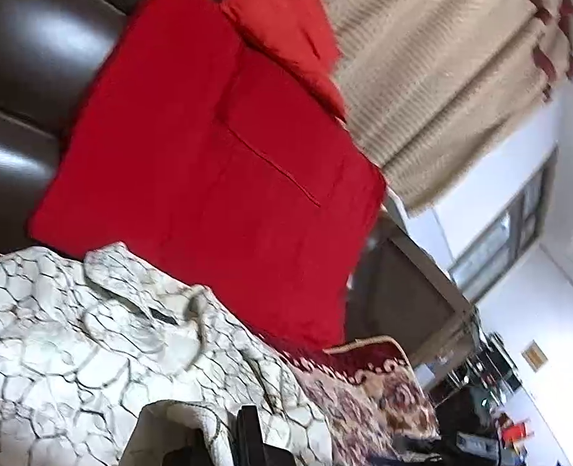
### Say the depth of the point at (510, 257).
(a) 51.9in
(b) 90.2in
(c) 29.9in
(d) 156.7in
d

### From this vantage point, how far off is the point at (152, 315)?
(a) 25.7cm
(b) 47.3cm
b

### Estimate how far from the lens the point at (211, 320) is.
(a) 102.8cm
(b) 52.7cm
b

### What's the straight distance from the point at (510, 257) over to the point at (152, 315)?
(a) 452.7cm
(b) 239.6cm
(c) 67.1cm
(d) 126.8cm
a

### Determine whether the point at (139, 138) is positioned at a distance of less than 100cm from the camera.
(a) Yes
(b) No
a

